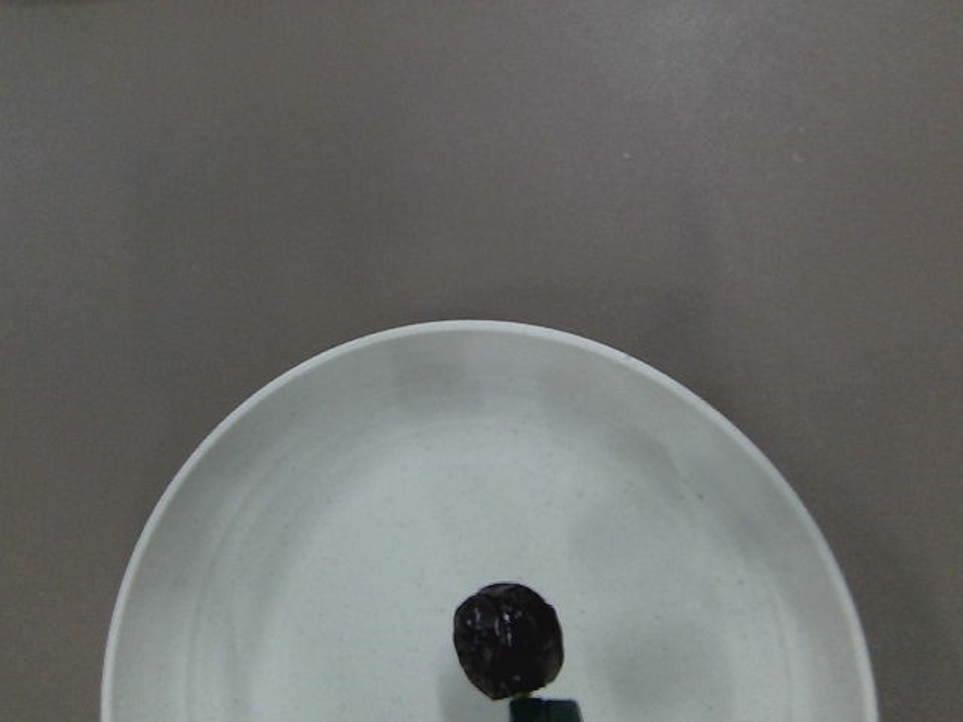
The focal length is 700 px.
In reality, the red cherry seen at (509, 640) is 0.025 m wide.
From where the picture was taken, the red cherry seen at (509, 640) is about 0.160 m away.
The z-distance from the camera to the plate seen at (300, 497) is 0.208 m.
